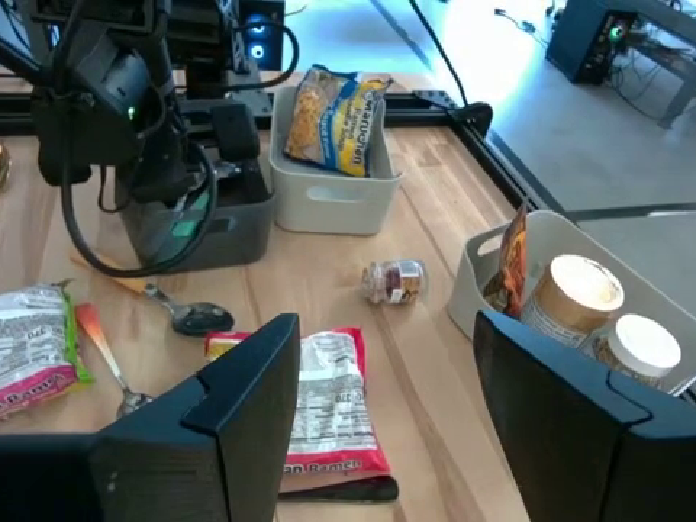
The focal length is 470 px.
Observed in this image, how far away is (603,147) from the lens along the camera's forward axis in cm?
262.8

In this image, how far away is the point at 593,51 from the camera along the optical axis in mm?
3144

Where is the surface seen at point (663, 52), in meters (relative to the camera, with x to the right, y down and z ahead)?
(2.106, -1.388, 3.086)

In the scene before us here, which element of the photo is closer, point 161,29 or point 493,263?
point 161,29

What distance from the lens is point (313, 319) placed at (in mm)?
440

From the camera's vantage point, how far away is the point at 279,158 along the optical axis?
1.969ft

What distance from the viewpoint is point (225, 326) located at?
0.40 metres

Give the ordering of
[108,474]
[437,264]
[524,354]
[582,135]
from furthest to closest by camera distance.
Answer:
[582,135] → [437,264] → [524,354] → [108,474]

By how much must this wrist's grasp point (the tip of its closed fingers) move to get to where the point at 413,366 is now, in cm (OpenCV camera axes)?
(4.7, 7.5, 31.1)

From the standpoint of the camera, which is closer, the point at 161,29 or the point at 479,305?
the point at 161,29

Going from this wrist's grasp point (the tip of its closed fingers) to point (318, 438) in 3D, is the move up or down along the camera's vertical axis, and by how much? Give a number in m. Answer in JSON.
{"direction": "down", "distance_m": 0.106}

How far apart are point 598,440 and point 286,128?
58.0cm

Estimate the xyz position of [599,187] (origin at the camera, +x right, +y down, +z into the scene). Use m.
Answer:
(1.251, -0.364, 2.318)

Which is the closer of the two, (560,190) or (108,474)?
(108,474)

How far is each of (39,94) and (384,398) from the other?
0.33 m

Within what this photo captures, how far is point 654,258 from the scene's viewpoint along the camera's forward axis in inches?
78.07

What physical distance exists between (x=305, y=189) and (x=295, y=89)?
0.18 metres

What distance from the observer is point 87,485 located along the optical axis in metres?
0.04

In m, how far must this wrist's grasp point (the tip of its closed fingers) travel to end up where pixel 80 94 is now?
0.27

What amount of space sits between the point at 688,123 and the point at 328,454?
3.65 metres

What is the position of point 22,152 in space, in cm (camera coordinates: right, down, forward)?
(-38.4, -12.7, 55.5)

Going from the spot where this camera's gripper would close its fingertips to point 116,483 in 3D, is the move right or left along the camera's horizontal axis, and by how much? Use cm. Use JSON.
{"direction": "left", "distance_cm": 3.1}

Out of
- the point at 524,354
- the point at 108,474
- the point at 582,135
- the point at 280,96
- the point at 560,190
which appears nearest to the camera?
the point at 108,474

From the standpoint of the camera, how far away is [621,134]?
277.8 cm

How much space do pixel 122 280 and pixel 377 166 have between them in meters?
0.30

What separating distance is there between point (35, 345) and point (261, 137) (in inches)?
15.86

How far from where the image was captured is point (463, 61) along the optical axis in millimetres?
3234
